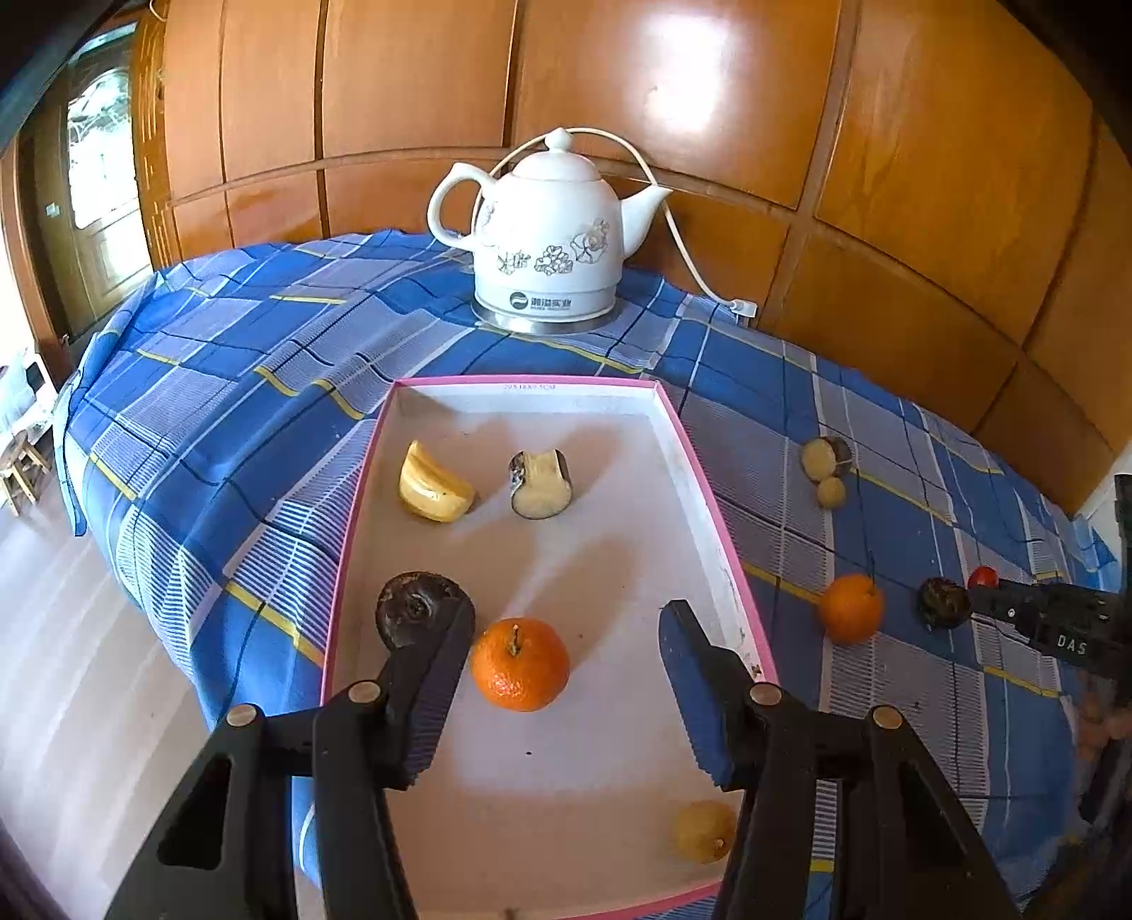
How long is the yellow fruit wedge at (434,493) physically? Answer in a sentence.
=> The estimate for the length of the yellow fruit wedge at (434,493) is 4.2 cm.
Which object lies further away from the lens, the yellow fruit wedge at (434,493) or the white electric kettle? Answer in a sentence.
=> Depth comparison of the yellow fruit wedge at (434,493) and the white electric kettle: the farther is the white electric kettle.
